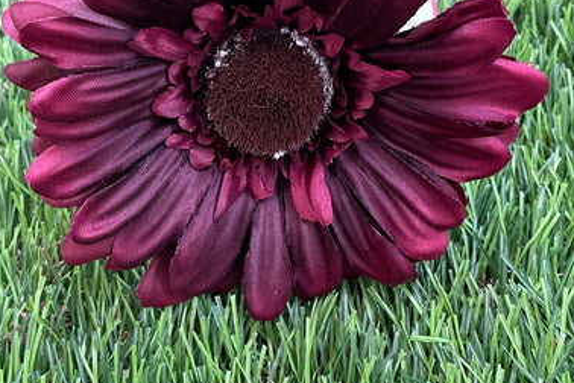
Need depth of the burgundy petal near [480, 93] from the camera. I need it in centimeters.
Depth: 29cm.
Across, is the dark brown flower center bigger than 3.8cm? Return a boolean.
False
Tell me the distance from the camera to the dark brown flower center. I need it in centimeters.
Its depth is about 30cm.
Planning a pinch grasp on the burgundy petal near [480, 93]: how wide is it? I need it in centimeters.
I'd say 1cm.
